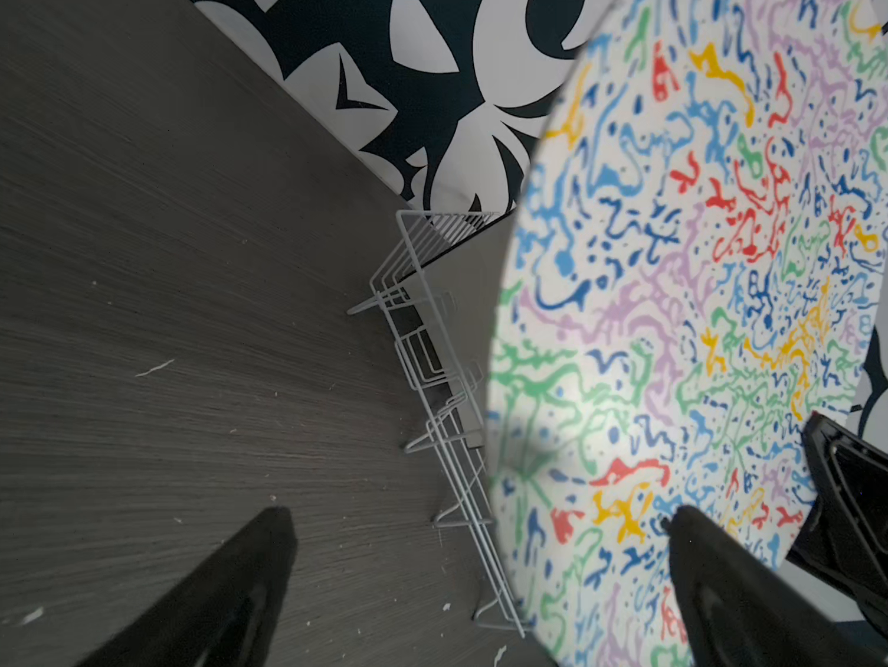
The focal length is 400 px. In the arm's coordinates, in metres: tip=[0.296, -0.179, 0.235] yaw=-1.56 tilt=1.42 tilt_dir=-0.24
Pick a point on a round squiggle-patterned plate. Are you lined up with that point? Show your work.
Round squiggle-patterned plate: at (694, 262)
Where the gripper would land, going straight down: (31, 641)
Gap right in the image ≈ 0.019 m
Gap up in the image ≈ 0.068 m
Image right, in the arm's axes = (cos(yaw), sin(yaw)) = (cos(-1.56), sin(-1.56)) = (0.011, -1.000)
Image up, in the arm's axes = (-sin(yaw), cos(yaw)) = (1.000, 0.011)
Move = gap right × image right + gap up × image up = 0.019 × (0.011, -1.000) + 0.068 × (1.000, 0.011) = (0.068, -0.018) m
Target = tip + move = (0.296, -0.179) + (0.068, -0.018) = (0.364, -0.197) m
Distance to move = √(0.068² + (-0.018)²) = 0.070 m
Lined up (within 0.02 m)? 0.070 ≥ 0.02, so no
